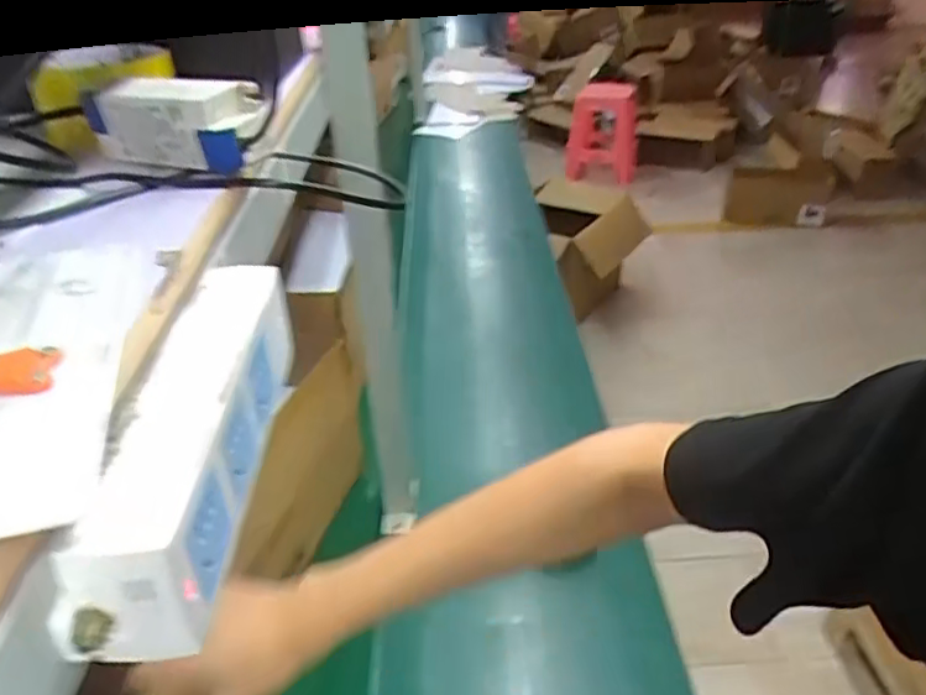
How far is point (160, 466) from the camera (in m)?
0.255
